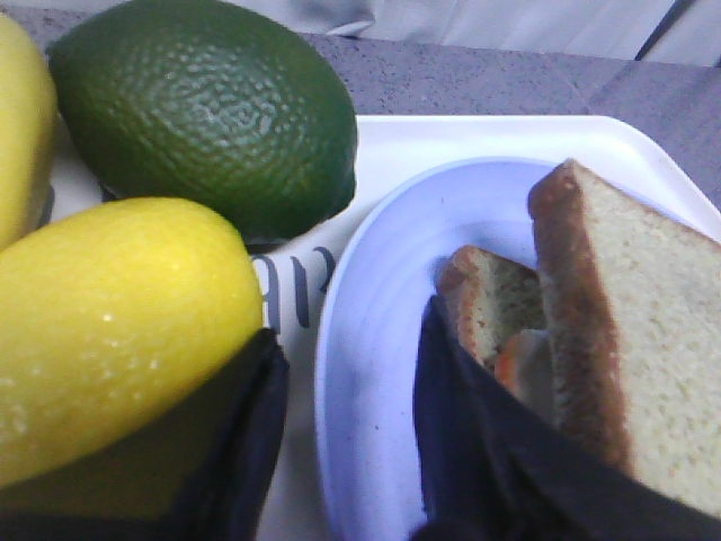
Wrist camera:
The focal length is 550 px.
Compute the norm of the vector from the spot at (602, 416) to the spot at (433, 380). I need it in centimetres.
4 cm
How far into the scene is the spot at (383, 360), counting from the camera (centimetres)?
18 cm
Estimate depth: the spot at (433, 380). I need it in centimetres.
11 cm
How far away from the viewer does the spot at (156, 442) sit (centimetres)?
8 cm
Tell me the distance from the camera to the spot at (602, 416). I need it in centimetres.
12 cm
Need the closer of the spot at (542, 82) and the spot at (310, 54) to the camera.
the spot at (310, 54)
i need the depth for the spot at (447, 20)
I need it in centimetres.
33 cm
